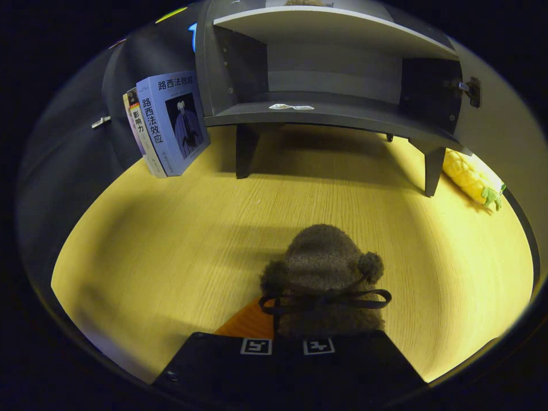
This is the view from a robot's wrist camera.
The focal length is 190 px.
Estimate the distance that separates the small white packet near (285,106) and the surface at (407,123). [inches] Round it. I get 7 in.
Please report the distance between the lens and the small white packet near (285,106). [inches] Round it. I'd estimate 9 in.
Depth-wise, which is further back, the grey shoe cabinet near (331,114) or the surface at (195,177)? The surface at (195,177) is further away.
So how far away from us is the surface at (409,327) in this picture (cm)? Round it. Somewhere near 11 cm.
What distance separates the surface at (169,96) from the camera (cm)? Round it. That's 27 cm.
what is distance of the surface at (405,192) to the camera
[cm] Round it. Depth: 26 cm.
